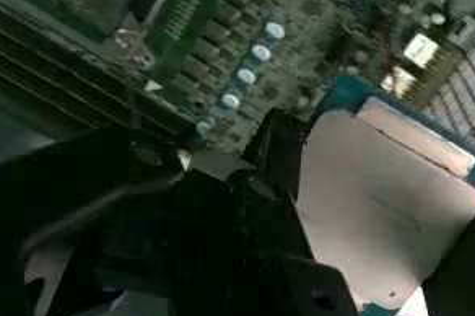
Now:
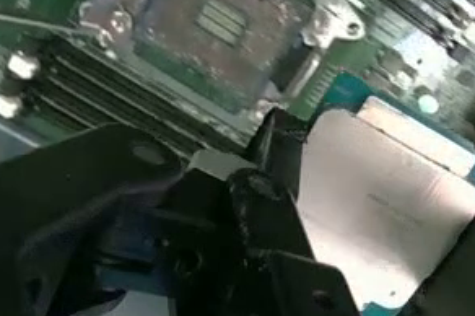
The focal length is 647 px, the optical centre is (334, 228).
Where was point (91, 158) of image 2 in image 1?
on the gripper
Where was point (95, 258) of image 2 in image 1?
on the gripper
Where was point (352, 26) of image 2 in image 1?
out of view
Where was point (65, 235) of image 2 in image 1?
on the gripper
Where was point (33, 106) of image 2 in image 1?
out of view
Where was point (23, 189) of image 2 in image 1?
on the gripper
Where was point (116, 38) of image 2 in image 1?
out of view
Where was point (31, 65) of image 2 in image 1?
out of view
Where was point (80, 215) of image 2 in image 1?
on the gripper
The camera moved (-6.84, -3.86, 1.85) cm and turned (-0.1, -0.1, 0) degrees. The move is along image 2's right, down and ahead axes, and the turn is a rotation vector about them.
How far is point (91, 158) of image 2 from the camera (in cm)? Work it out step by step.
Same point in image 1: it moves with the camera, so can't triangulate
Estimated depth ≈ 9.9 cm
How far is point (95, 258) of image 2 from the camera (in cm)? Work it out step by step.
Same point in image 1: it moves with the camera, so can't triangulate
Estimated depth ≈ 10.1 cm
